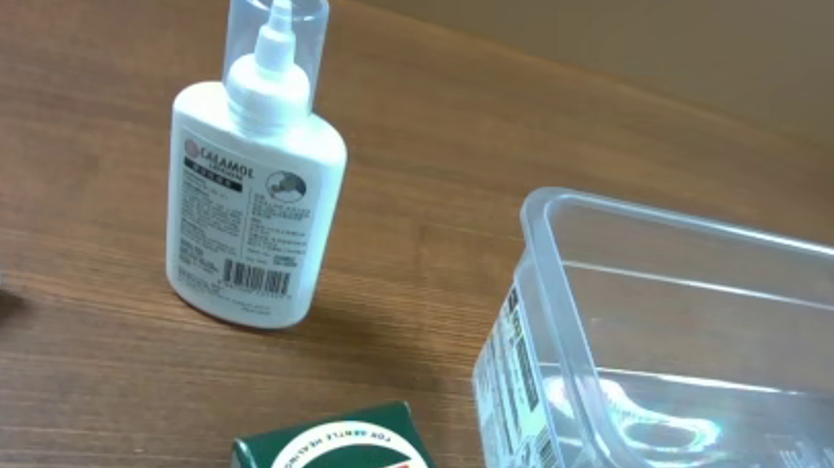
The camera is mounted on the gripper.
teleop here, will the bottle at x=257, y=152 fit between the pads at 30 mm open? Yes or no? no
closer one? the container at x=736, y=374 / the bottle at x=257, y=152 the bottle
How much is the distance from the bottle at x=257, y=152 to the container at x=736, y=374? 269 mm
